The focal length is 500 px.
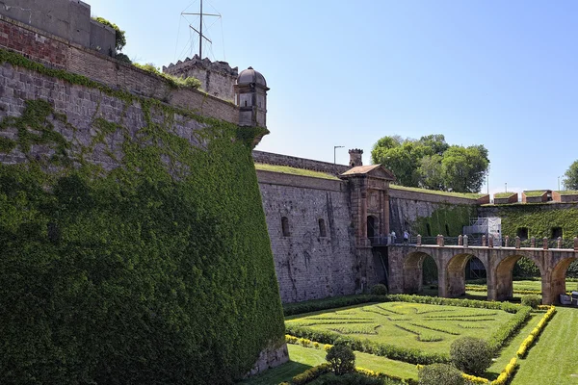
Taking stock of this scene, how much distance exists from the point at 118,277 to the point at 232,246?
3958 millimetres

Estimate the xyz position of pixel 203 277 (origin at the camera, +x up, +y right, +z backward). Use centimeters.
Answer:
(-198, -198, -1166)

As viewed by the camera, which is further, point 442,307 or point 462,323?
point 442,307

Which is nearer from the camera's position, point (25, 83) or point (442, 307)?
point (25, 83)

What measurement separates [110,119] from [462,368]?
12.3 metres

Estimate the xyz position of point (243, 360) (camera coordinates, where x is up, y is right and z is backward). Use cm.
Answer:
(-407, -111, -1216)

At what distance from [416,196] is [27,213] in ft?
118

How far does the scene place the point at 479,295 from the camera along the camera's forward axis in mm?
33375

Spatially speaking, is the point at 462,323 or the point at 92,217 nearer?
the point at 92,217

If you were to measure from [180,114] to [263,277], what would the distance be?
5.00 metres

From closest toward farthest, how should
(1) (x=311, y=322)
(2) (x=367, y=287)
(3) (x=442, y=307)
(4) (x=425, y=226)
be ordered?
(1) (x=311, y=322) → (3) (x=442, y=307) → (2) (x=367, y=287) → (4) (x=425, y=226)

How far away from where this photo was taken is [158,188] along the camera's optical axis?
11.3 metres

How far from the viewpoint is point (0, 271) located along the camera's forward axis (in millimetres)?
7766

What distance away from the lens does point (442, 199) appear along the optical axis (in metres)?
43.4

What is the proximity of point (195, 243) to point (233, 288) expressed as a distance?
163 centimetres

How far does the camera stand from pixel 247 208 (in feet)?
47.2

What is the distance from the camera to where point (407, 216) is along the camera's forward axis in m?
39.7

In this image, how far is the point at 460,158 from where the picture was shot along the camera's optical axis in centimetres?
5978

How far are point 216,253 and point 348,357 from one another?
5.05 metres

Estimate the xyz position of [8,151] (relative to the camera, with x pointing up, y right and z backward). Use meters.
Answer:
(0.68, -4.68, -8.37)

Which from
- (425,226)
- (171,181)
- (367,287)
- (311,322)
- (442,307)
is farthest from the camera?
(425,226)

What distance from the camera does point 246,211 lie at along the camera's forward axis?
14289 millimetres

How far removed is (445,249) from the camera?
3216cm
